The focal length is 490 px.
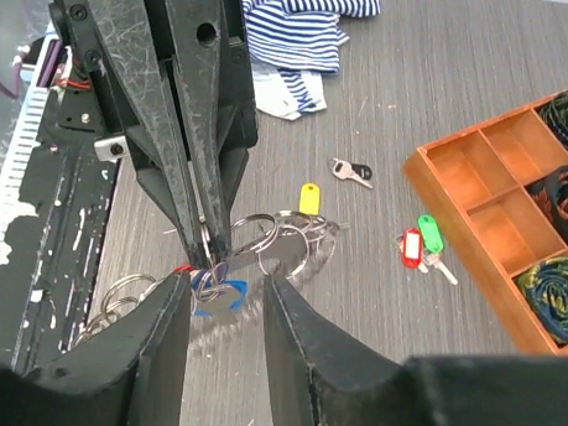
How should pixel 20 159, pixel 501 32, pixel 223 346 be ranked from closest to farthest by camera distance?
pixel 223 346, pixel 20 159, pixel 501 32

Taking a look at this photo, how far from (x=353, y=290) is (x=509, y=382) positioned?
52.2cm

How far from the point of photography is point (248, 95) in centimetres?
22.1

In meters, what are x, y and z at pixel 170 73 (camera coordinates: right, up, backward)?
(-0.043, 0.052, -0.180)

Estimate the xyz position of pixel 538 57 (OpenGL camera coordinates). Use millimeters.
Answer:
(371, 227, -754)

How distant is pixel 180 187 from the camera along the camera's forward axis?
167 mm

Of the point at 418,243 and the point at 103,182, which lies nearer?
the point at 103,182

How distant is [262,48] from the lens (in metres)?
0.63

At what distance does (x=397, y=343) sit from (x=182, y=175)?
0.42m

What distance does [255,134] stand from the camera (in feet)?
0.77

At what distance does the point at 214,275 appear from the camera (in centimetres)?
17.4

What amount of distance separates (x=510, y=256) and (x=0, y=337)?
1.873 feet

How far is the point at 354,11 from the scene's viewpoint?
69.6 cm

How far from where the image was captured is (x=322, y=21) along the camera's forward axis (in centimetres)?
66.8

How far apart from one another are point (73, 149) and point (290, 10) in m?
0.33

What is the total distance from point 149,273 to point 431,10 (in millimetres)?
572

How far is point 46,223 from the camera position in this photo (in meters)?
0.51

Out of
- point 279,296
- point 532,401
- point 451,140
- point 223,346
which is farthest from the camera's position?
point 451,140

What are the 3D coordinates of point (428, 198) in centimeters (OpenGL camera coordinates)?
(17.1, 1.7, -60.1)

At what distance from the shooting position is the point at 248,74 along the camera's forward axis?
218 mm

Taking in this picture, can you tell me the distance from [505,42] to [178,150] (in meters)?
0.72

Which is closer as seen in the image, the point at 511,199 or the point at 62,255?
the point at 62,255
